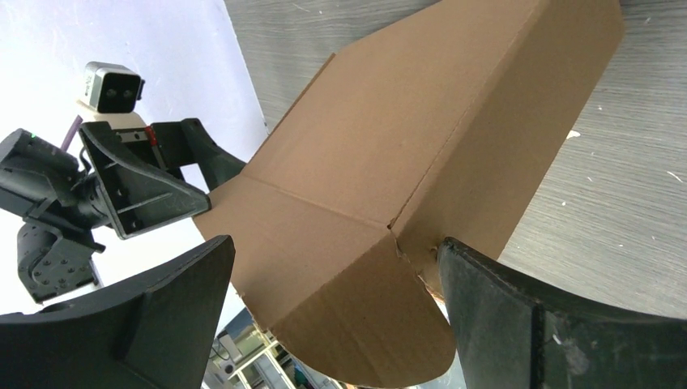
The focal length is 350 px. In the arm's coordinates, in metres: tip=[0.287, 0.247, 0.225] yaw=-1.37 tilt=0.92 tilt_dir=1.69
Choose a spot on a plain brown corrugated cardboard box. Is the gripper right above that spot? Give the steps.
Plain brown corrugated cardboard box: at (402, 161)
Where the gripper would land: (332, 241)
Gap right in the picture ≈ -0.004 m
Gap up in the picture ≈ 0.020 m
Picture right, in the arm's axes = (cos(yaw), sin(yaw)) = (cos(-1.37), sin(-1.37)) = (0.199, -0.980)
Picture up, in the arm's axes = (-sin(yaw), cos(yaw)) = (0.980, 0.199)
Move = gap right · picture right + gap up · picture up = -0.004 · (0.199, -0.980) + 0.020 · (0.980, 0.199) = (0.019, 0.008) m
Goal = tip + move = (0.287, 0.247) + (0.019, 0.008) = (0.306, 0.255) m
Distance to move = √(0.019² + 0.008²) = 0.021 m
Lined up (within 0.02 m)? 0.021 ≥ 0.02, so no
